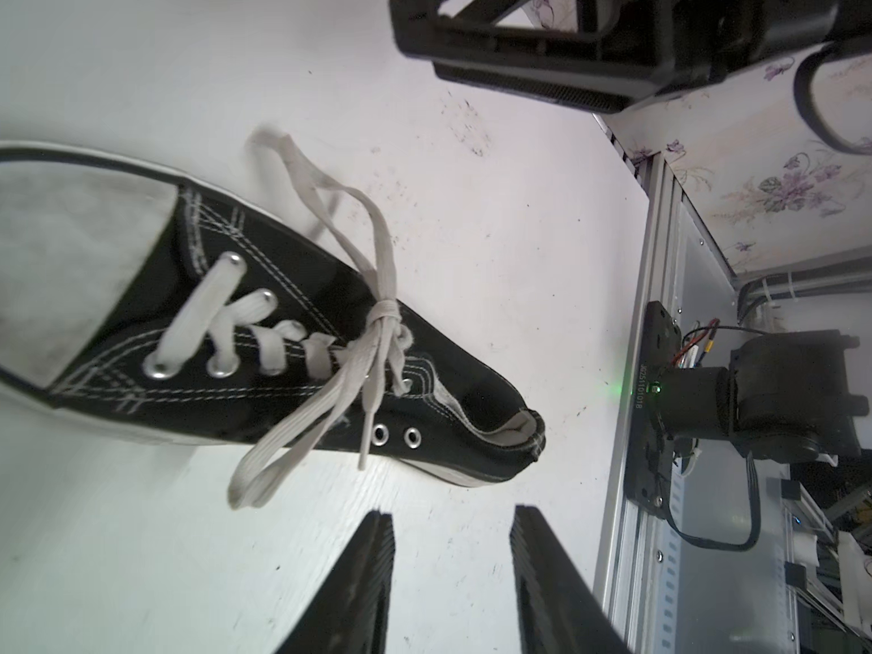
In a selfie-style mirrored version of this photo, is the shoe located at (91, 261) on the right side?
1: yes
2: no
1

Suppose a bug flipped the camera feed horizontally. Would the knot located at (385, 310) then show up to the right or left of the shoe located at (91, 261)?
1: right
2: left
2

